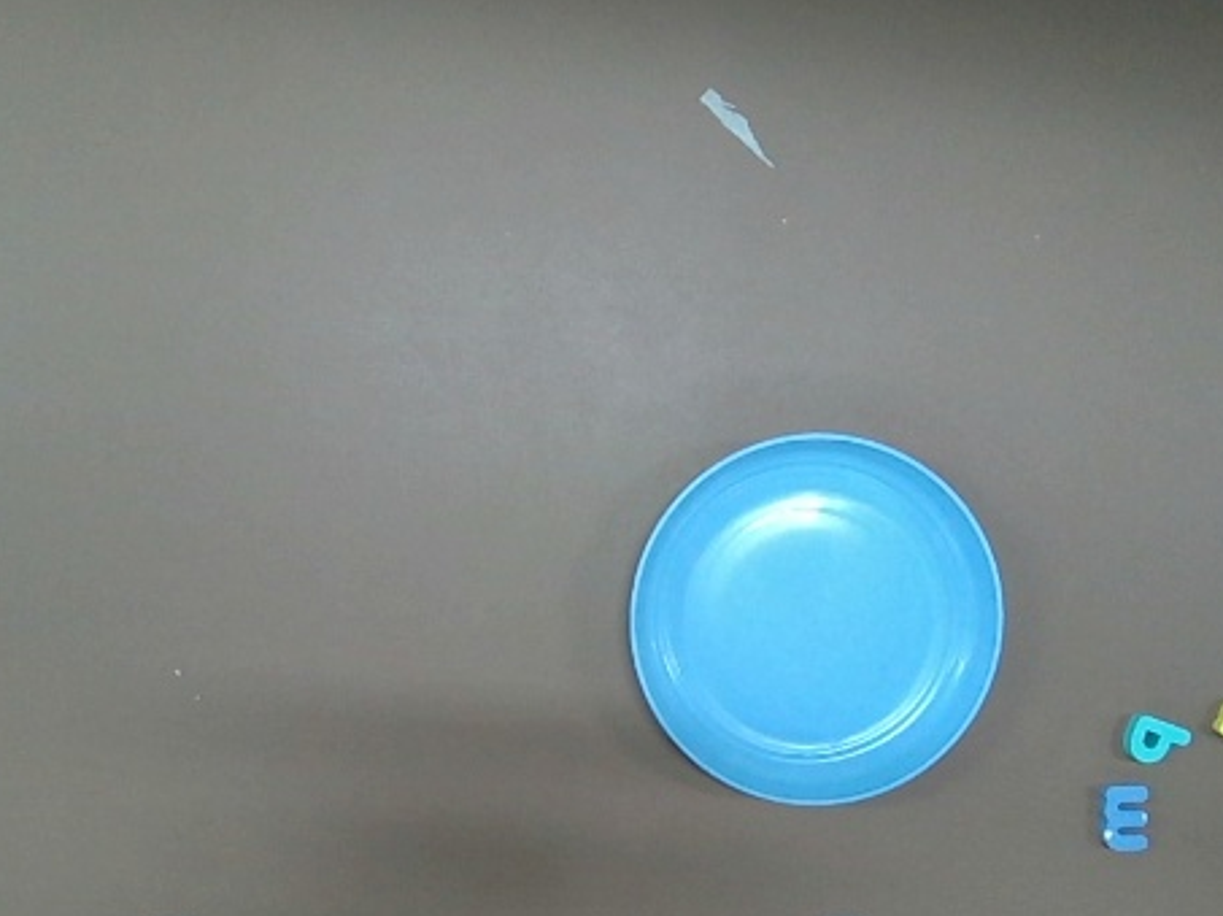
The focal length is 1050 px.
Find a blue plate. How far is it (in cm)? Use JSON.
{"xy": [819, 584], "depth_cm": 56.4}
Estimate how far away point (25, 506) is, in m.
0.574
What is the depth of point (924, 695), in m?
0.563
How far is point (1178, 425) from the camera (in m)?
0.569
